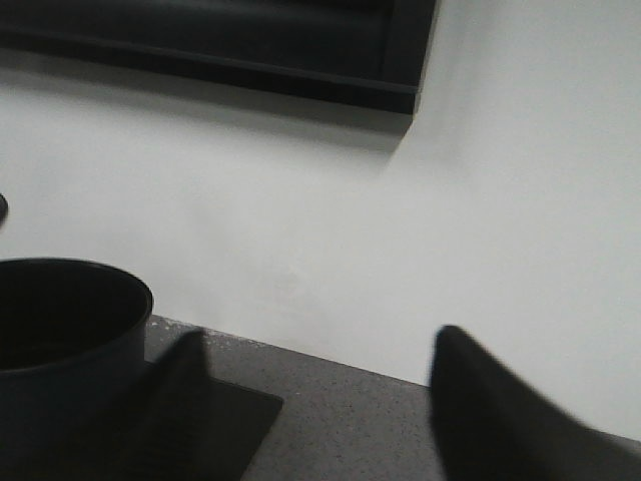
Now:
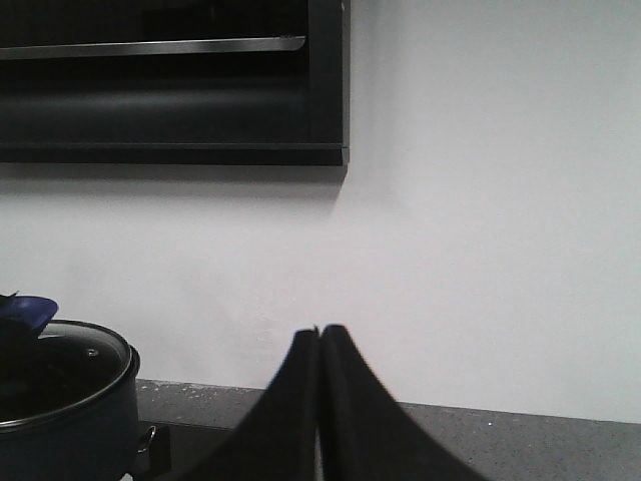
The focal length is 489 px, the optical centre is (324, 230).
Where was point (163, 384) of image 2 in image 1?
[175, 323]
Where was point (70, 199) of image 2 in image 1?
[98, 108]
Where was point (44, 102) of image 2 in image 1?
out of view
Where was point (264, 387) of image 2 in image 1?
[280, 345]
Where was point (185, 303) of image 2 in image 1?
[208, 242]
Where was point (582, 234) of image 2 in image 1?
out of view
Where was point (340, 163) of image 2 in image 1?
[409, 112]
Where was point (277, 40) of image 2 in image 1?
out of view
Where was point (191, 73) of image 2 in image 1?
out of view
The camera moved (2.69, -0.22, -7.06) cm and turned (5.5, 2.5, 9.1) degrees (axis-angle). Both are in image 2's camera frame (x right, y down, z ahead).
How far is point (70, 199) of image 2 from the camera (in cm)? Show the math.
Match in image 1: (98, 108)
Lens distortion: small
Corrected for the turn = (98, 108) rotated by (-5.5, -2.5, -9.1) degrees = (62, 193)
Disparity in x = 62 − 70 = -8 px, too small to triangulate
Depth by eye ≈ 65.6 cm
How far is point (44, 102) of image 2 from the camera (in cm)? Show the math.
Match in image 1: out of view, so can't triangulate
Depth by eye ≈ 59.9 cm
